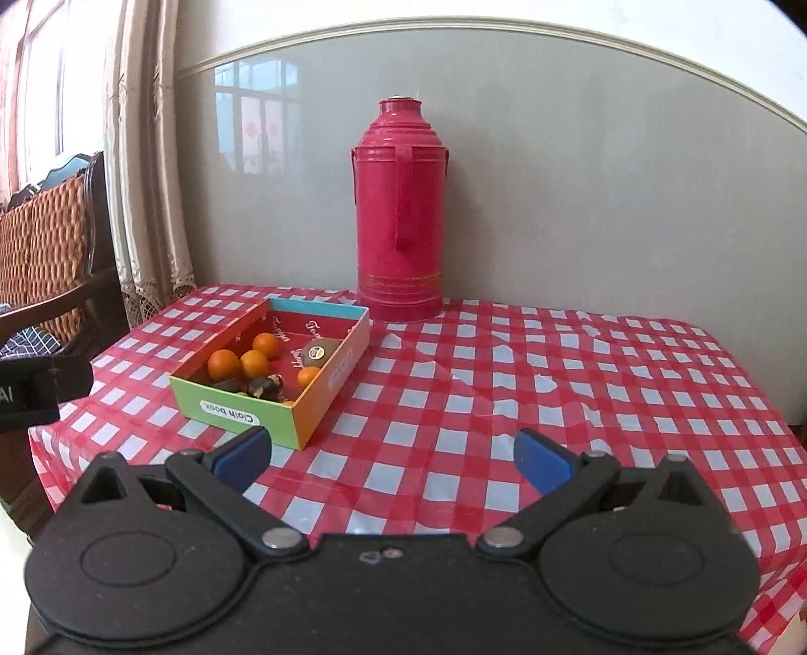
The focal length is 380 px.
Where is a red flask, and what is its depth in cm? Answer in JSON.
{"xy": [399, 217], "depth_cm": 51.9}
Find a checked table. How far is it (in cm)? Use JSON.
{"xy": [505, 404], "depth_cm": 42.2}
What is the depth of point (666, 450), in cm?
32.8
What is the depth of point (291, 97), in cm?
62.2
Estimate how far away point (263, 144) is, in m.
0.68
